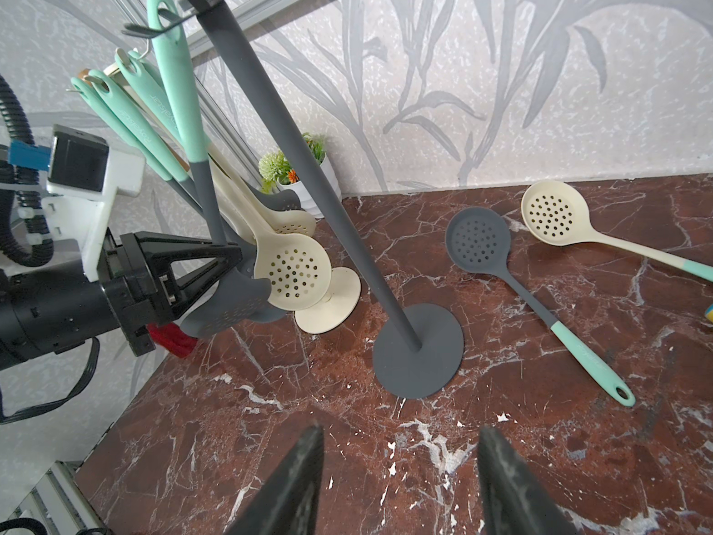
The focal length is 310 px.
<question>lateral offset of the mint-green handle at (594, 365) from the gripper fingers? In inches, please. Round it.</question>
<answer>Right 9 inches.</answer>
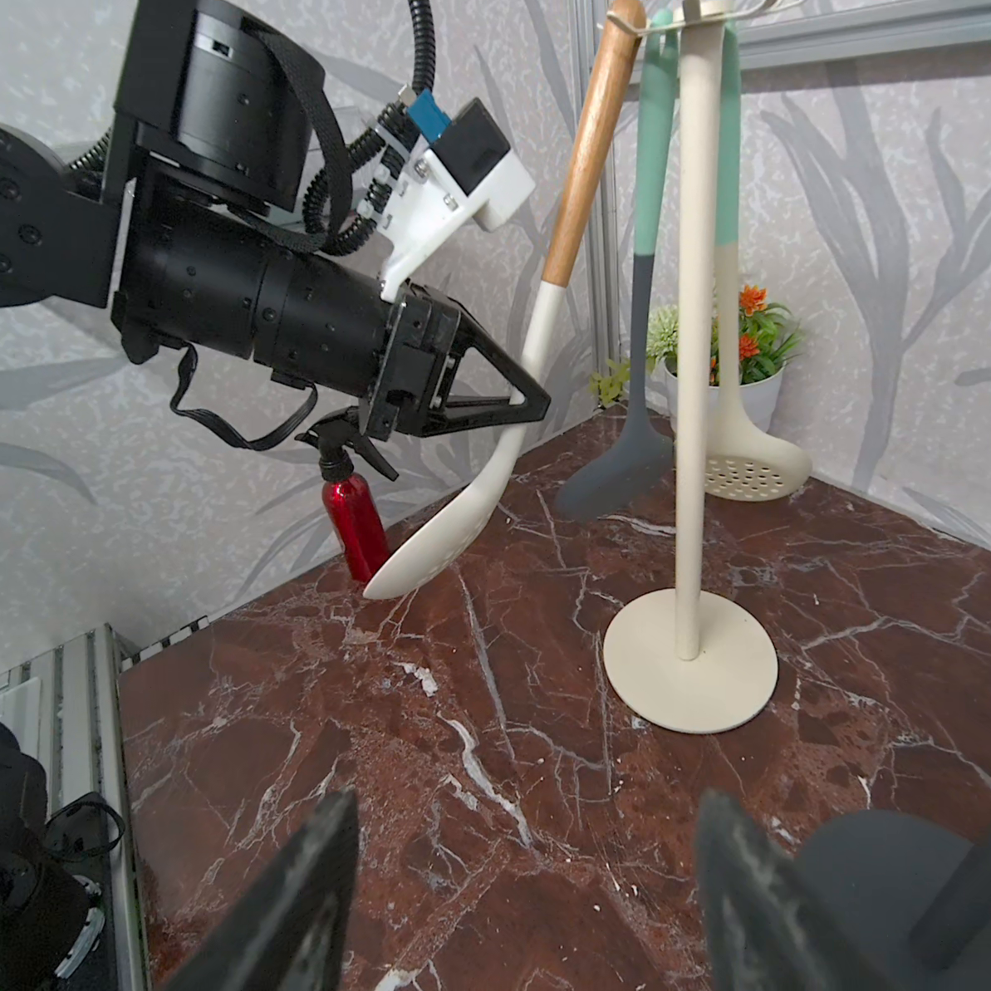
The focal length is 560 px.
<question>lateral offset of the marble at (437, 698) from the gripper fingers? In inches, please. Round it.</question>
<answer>Left 3 inches.</answer>
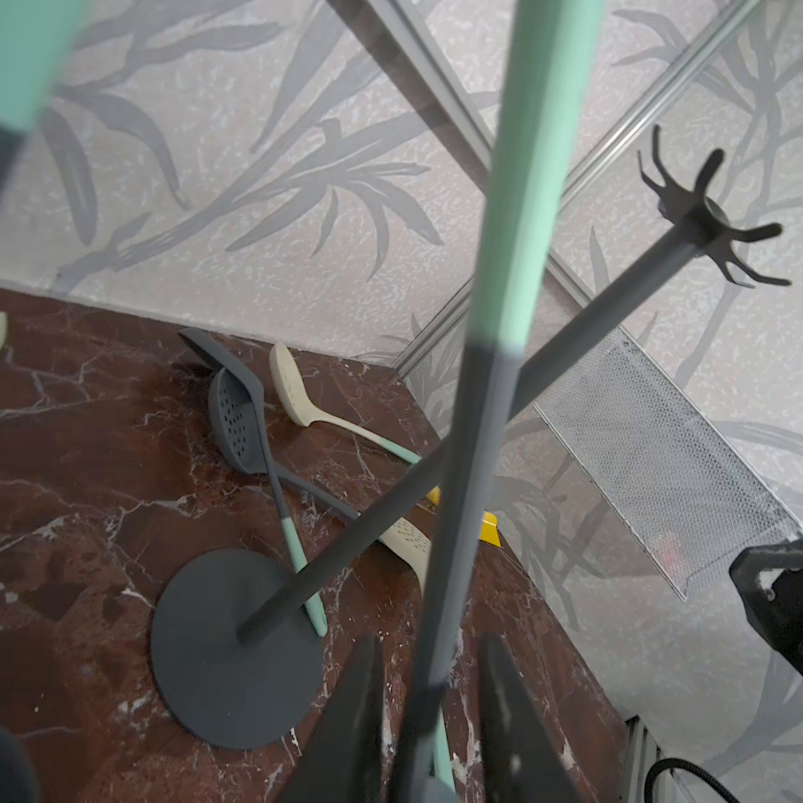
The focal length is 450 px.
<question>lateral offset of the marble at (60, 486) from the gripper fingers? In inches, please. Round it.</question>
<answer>Left 11 inches.</answer>
